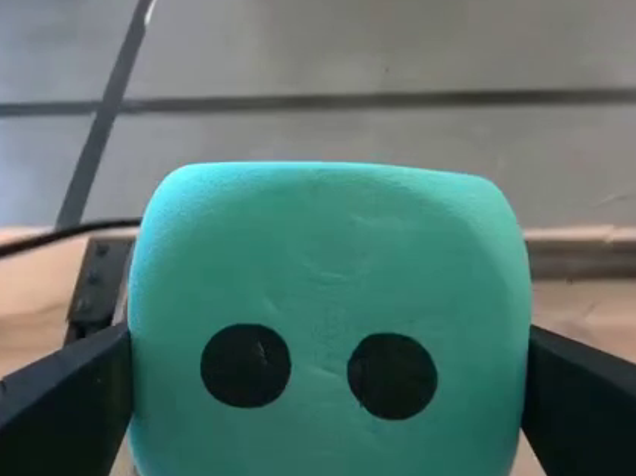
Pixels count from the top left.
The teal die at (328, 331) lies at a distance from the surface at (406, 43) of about 188.2 centimeters.
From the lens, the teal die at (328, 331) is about 9.0 centimeters away.
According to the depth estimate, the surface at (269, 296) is 9.0 centimeters from the camera.
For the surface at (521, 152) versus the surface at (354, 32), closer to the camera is the surface at (521, 152).
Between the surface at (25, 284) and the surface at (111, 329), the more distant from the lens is the surface at (25, 284).
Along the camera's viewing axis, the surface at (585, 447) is 8.3 centimeters out.
